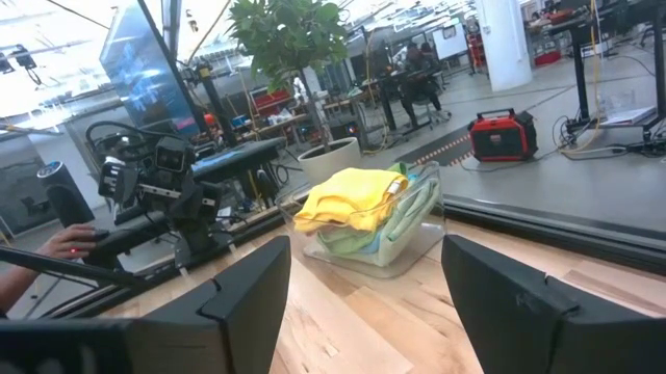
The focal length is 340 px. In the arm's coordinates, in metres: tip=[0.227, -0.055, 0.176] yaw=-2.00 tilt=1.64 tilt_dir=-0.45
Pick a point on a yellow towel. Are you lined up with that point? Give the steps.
Yellow towel: at (359, 190)
Spot straight below the gripper: below the picture
Gap right in the picture ≈ 0.000 m
Gap up in the picture ≈ 0.373 m
Picture right, in the arm's axes = (cos(yaw), sin(yaw)) = (cos(-2.00), sin(-2.00)) = (-0.416, -0.909)
Picture up, in the arm's axes = (-sin(yaw), cos(yaw)) = (0.909, -0.416)
Move = gap right × picture right + gap up × picture up = 0.000 × (-0.416, -0.909) + 0.373 × (0.909, -0.416) = (0.339, -0.155) m
New position = tip + move = (0.227, -0.055) + (0.339, -0.155) = (0.566, -0.210) m
Length of the move = √(0.339² + (-0.155)²) = 0.373 m
Lined up (within 0.02 m)? 0.373 ≥ 0.02, so no
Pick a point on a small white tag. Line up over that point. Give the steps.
Small white tag: at (393, 187)
Spot straight below the gripper: below the picture
Gap right in the picture ≈ 0.048 m
Gap up in the picture ≈ 0.363 m
Picture right, in the arm's axes = (cos(yaw), sin(yaw)) = (cos(-2.00), sin(-2.00)) = (-0.416, -0.909)
Picture up, in the arm's axes = (-sin(yaw), cos(yaw)) = (0.909, -0.416)
Move = gap right × picture right + gap up × picture up = 0.048 × (-0.416, -0.909) + 0.363 × (0.909, -0.416) = (0.310, -0.195) m
New position = tip + move = (0.227, -0.055) + (0.310, -0.195) = (0.537, -0.250) m
Length of the move = √(0.310² + (-0.195)²) = 0.366 m
Lined up before moving (within 0.02 m)? 0.366 ≥ 0.02, so no
